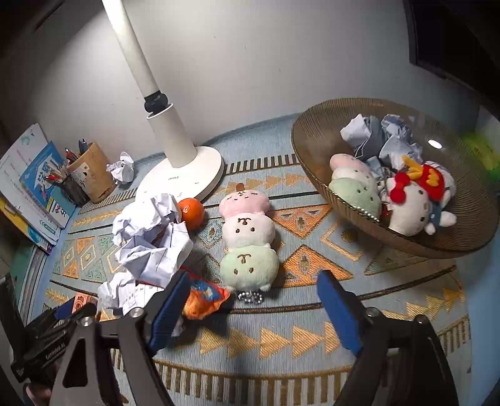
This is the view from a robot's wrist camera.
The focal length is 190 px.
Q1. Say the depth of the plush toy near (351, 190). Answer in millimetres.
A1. About 137 millimetres

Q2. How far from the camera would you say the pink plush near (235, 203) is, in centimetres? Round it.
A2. About 20 centimetres

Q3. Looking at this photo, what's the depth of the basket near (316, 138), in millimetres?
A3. About 224 millimetres

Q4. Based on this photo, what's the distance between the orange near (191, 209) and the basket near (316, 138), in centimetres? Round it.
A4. About 18 centimetres

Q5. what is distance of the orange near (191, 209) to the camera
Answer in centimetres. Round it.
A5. About 21 centimetres

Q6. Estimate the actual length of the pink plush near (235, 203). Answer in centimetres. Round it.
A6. About 5 centimetres

